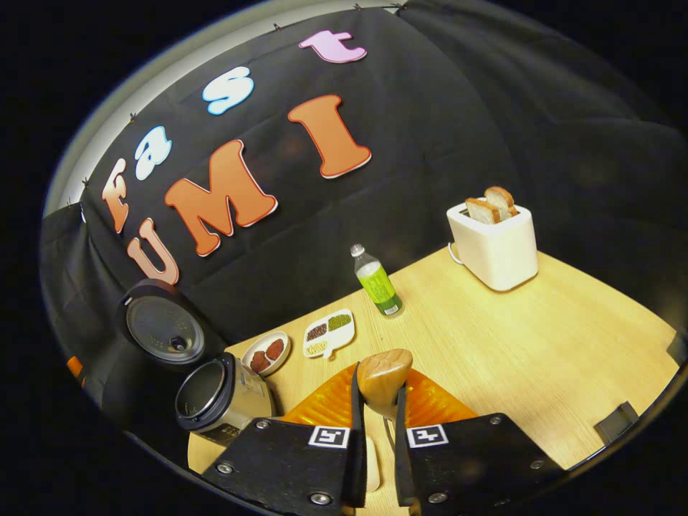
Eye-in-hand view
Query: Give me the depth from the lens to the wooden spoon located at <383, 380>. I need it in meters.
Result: 0.098 m or so.
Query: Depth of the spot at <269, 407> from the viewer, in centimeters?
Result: Around 34.9 cm.
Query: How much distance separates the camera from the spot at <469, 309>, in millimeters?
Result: 400 mm.
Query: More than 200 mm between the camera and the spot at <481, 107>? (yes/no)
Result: Yes.
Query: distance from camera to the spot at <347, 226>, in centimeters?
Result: Close to 71.4 cm.
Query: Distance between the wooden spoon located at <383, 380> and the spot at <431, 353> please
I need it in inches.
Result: About 12.4 in apart.
